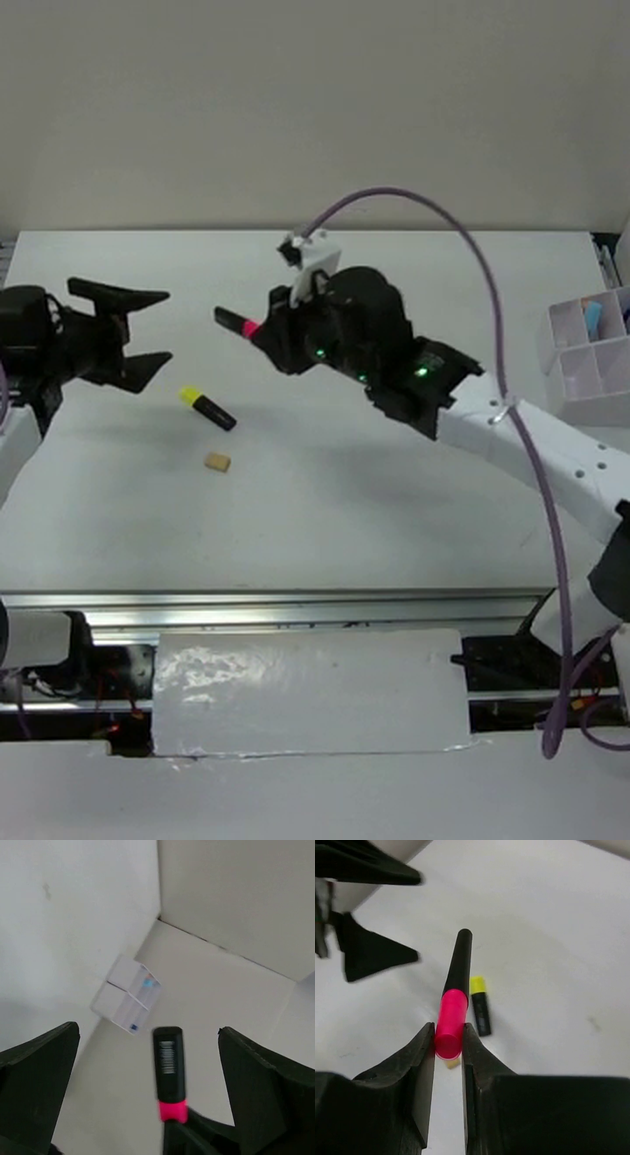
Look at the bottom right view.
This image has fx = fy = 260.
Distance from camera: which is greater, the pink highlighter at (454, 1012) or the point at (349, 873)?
the point at (349, 873)

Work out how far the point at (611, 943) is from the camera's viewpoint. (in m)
around 0.446 m

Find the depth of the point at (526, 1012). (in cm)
around 42.8 cm

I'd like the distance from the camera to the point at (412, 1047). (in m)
around 0.103 m

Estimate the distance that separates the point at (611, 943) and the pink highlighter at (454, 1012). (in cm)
around 40.5 cm

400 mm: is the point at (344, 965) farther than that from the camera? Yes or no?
no

